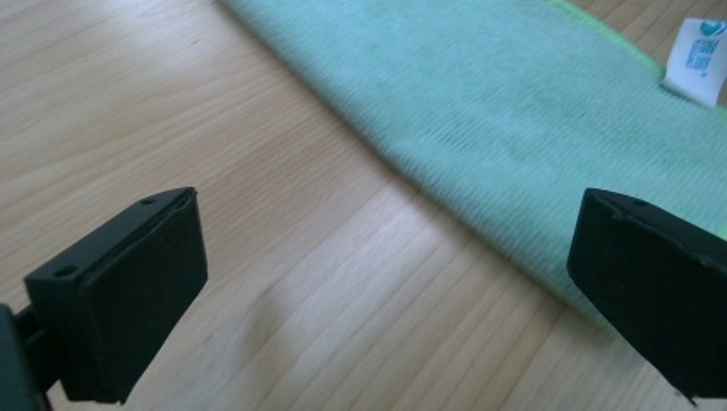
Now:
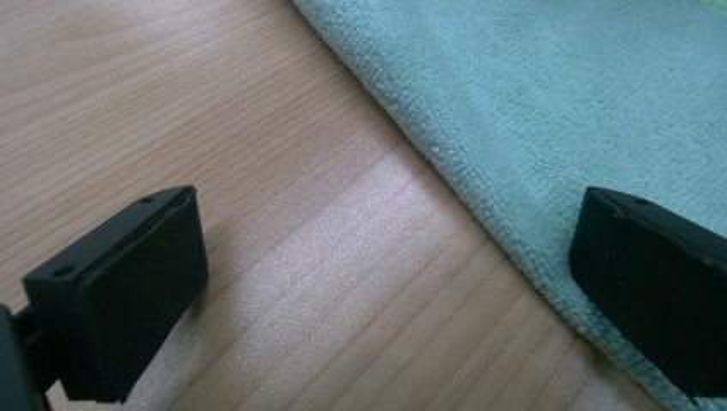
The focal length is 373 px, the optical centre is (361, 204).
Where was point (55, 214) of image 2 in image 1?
hidden
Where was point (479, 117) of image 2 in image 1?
[466, 144]
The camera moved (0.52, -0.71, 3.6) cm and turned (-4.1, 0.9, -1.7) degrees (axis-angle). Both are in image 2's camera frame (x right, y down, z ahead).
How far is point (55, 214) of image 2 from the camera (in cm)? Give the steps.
Same point in image 1: hidden, so can't triangulate
Depth ≈ 9.9 cm
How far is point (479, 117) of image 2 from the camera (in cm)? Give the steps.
Same point in image 1: (466, 144)
Lens distortion: small
Without the rotation = (466, 144) rotated by (4.1, -0.9, 1.7) degrees = (463, 120)
Shift in x = 463 - 479 = -16 px
Pixels from centre = 463 - 361 = 102 px
Depth = (focal length × move right - pixels from centre × move ahead) / shift = (373 × 0.52 - 102 × 3.6) / (-16) = (193.96 - 367.2) / (-16) = -173.24 / (-16) = 10.8 cm
